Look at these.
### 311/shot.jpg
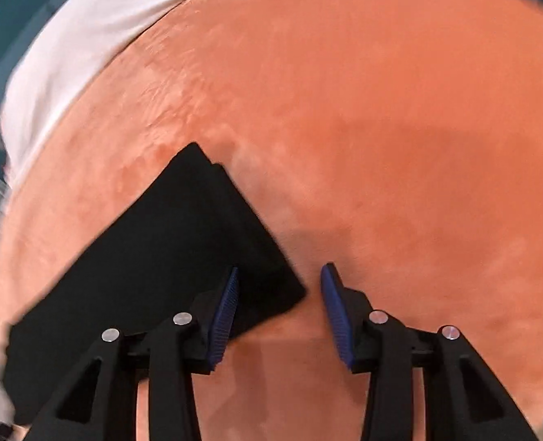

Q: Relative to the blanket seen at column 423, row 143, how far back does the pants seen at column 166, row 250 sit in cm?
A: 3.5
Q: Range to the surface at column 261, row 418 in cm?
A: 11.1
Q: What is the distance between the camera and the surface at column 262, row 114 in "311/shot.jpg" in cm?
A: 19.3
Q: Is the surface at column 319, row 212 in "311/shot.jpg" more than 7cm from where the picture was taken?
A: yes
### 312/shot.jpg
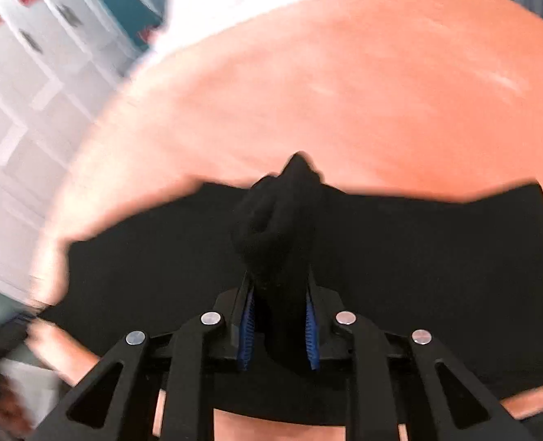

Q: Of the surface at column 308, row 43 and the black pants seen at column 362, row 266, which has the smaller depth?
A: black pants seen at column 362, row 266
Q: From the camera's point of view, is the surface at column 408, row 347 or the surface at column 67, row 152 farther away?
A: surface at column 67, row 152
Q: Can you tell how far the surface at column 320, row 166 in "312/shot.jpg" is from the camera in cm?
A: 24.0
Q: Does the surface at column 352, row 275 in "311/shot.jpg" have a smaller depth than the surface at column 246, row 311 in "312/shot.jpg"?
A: no
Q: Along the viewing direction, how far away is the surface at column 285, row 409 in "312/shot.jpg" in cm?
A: 15.2
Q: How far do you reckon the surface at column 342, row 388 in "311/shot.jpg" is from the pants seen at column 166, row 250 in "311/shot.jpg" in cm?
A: 14.3
